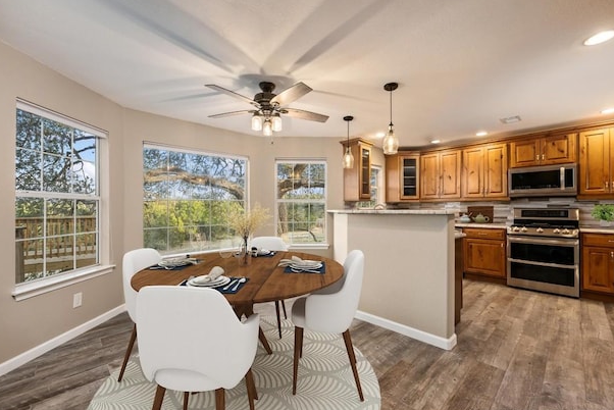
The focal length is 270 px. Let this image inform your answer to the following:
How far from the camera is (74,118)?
263cm

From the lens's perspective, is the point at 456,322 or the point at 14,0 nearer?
the point at 14,0

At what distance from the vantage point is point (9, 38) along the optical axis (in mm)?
1971

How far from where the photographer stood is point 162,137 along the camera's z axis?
3506 mm

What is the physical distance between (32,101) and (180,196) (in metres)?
1.72

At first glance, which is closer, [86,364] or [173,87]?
[86,364]

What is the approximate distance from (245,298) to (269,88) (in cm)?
183

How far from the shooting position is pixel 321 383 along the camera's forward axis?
1.84 meters

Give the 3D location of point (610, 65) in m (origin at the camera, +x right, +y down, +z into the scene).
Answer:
(2.45, -1.12, 2.12)

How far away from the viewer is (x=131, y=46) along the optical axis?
199 centimetres

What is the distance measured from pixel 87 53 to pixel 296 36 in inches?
64.1

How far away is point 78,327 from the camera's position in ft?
8.50

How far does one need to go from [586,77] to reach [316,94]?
2.40 metres

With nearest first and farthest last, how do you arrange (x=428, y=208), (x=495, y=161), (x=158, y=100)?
(x=158, y=100)
(x=495, y=161)
(x=428, y=208)

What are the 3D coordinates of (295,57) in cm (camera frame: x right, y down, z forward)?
(-9, -113, 207)

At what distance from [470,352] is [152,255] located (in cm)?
281

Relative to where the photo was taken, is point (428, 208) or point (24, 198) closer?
point (24, 198)

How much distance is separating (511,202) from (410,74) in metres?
3.47

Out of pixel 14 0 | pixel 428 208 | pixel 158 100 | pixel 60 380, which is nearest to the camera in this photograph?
pixel 14 0

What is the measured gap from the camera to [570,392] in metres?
1.73

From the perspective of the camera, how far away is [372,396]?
171 cm

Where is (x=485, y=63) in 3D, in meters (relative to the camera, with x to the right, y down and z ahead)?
(1.44, -1.14, 2.15)

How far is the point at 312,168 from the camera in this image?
14.8ft
